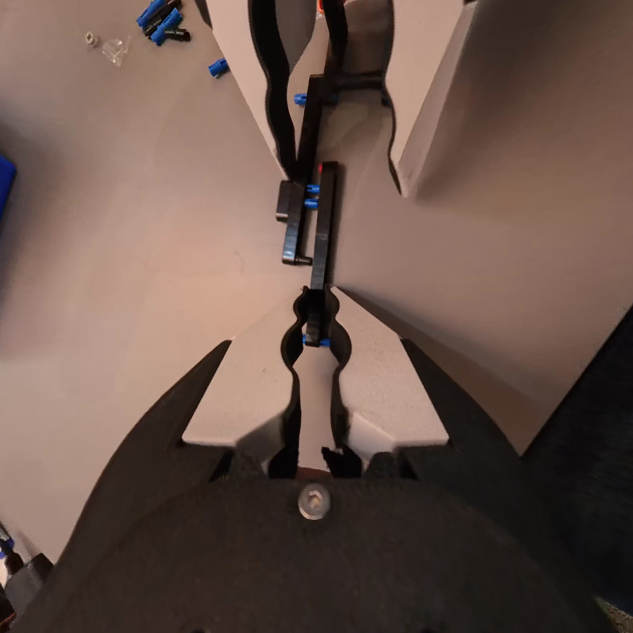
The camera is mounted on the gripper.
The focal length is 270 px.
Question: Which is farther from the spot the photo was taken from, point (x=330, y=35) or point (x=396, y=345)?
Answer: point (x=330, y=35)

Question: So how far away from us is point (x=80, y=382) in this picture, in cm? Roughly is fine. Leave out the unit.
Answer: 22

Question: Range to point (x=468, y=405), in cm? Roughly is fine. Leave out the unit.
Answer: 7

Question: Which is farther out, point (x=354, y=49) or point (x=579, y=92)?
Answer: point (x=354, y=49)

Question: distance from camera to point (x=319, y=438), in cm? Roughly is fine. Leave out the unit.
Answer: 16

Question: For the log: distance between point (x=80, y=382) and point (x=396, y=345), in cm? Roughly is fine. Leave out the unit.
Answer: 26

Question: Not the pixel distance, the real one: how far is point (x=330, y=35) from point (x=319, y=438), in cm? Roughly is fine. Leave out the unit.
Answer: 22

